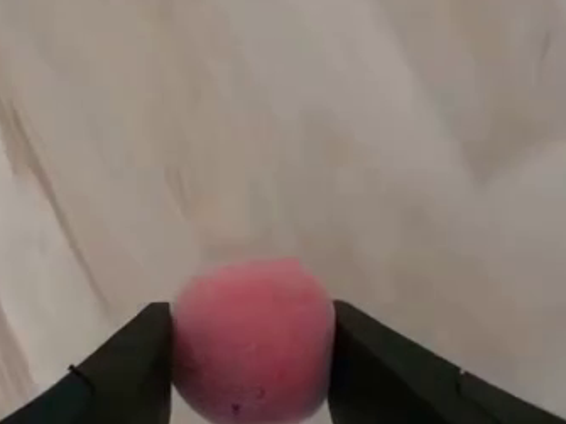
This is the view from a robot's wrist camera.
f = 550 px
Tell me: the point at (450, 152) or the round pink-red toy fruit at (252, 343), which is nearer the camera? round pink-red toy fruit at (252, 343)
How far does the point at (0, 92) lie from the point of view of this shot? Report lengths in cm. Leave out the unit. 22.2
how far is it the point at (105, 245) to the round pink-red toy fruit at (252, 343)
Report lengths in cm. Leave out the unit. 13.8
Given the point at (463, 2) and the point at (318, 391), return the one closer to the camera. point at (318, 391)
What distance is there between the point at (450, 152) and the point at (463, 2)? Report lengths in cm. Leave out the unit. 4.8
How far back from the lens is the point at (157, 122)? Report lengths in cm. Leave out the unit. 20.7
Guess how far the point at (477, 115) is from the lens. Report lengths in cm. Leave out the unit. 18.6
